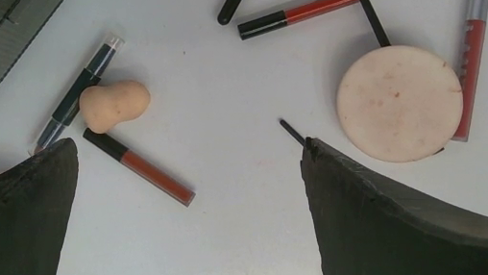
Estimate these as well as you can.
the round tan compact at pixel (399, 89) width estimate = 0.086 m
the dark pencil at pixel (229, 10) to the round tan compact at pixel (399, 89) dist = 0.143 m
